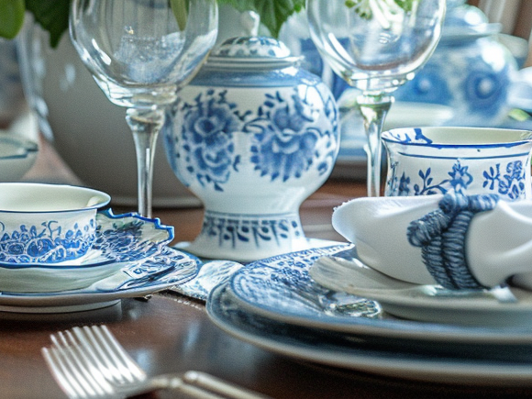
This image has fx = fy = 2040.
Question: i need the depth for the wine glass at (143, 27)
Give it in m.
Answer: ~1.310 m.

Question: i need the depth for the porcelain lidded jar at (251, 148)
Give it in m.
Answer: ~1.397 m.

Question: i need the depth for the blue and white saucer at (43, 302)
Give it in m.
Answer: ~1.255 m.

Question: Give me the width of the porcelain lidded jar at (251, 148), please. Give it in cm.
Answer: ~11.7 cm.

